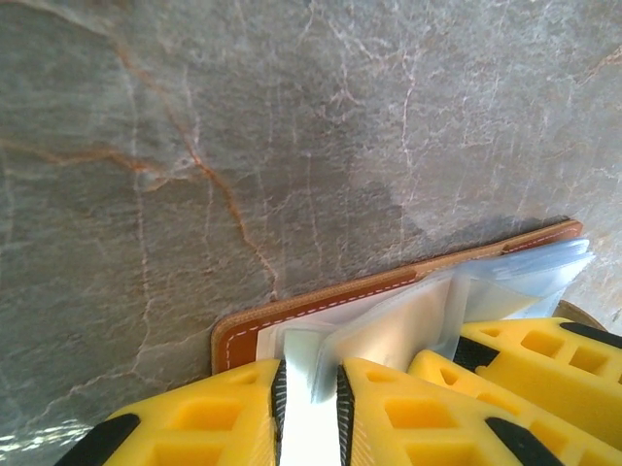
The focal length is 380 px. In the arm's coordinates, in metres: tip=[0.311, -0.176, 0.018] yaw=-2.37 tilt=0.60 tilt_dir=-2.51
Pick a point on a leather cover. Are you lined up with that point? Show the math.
Leather cover: pixel (234, 335)
Spot straight below the gripper: (305, 367)
Offset right in the image ≈ -0.015 m
Offset up in the image ≈ 0.017 m
Image right, in the arm's axes = (cos(yaw), sin(yaw)) = (cos(-2.37), sin(-2.37)) = (-0.717, -0.697)
Image up, in the arm's axes = (-sin(yaw), cos(yaw)) = (0.697, -0.717)
Move = offset right × image right + offset up × image up = -0.015 × (-0.717, -0.697) + 0.017 × (0.697, -0.717) = (0.023, -0.002) m
Target = tip + move = (0.311, -0.176) + (0.023, -0.002) = (0.334, -0.178) m
Distance to move = √(0.023² + (-0.002)²) = 0.023 m
Lined up (within 0.02 m)? 0.023 ≥ 0.02, so no
